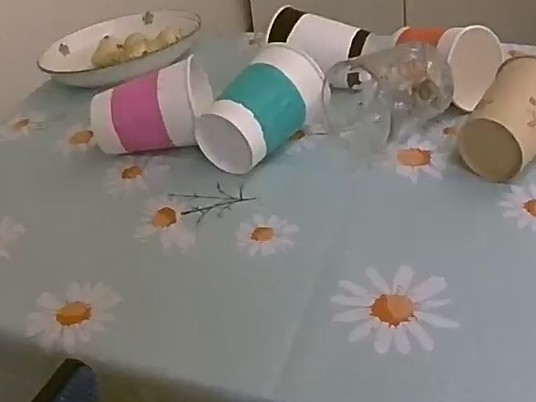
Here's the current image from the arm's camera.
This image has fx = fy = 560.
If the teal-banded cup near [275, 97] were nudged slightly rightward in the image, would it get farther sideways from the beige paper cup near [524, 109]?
no

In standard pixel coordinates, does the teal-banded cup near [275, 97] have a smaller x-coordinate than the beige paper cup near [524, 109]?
yes

